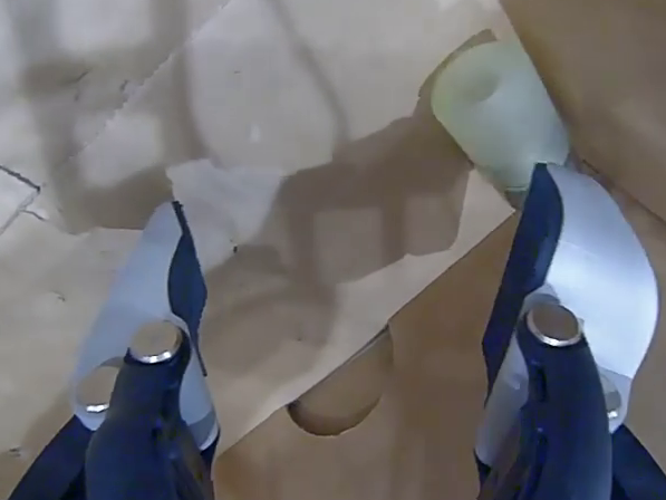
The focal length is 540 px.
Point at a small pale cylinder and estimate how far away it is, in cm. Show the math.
Position in the image: (489, 104)
Endpoints: (461, 147), (543, 86)
Size in the image = sqrt((543 - 461)^2 + (147 - 86)^2) = 102 px
Actual size: about 2.5 cm
Depth = focal length * actual size / size in the image = 540 * 2.5 / 102 = 13.2 cm
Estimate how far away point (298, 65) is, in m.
0.124
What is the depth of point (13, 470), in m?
0.167
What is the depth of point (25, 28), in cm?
10.2
